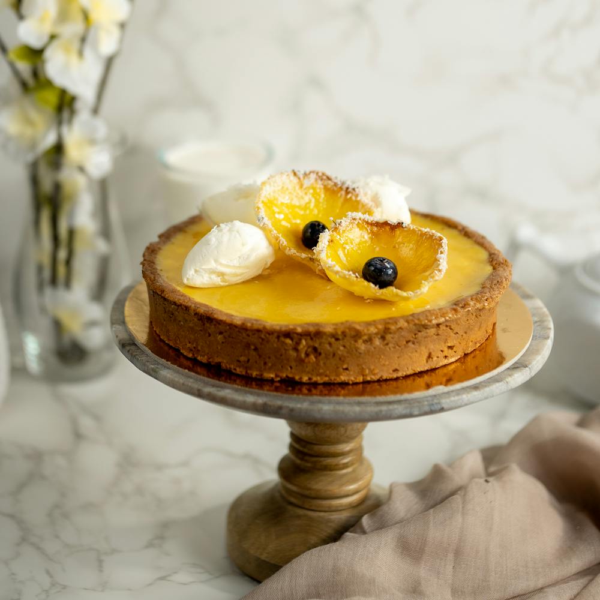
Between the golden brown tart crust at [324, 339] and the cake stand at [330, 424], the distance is 0.088 m.
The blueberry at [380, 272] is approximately 0.017 m in width.
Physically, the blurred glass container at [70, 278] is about 0.180 m in length.
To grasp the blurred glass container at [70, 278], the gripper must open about 0.080 m.
